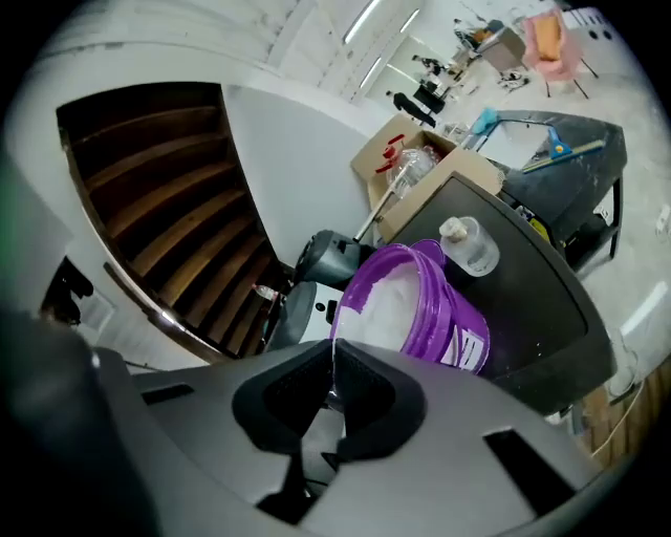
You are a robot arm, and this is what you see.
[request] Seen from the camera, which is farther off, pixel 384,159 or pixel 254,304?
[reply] pixel 254,304
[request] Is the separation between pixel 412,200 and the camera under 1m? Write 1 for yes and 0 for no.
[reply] 1
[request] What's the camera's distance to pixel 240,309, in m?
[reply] approx. 1.45m
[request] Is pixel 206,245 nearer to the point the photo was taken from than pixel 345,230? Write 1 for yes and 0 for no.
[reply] 1
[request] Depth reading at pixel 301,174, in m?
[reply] approx. 1.29m
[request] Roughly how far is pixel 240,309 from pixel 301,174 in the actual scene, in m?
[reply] approx. 1.44m
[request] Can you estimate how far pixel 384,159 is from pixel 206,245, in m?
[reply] approx. 1.54m
